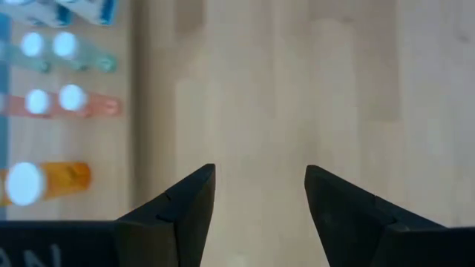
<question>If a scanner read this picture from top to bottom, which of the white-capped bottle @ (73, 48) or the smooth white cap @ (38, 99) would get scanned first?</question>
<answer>the white-capped bottle</answer>
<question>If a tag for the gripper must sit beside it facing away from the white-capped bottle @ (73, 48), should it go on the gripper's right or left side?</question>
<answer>right</answer>
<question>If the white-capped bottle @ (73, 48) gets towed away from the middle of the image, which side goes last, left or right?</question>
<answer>right</answer>
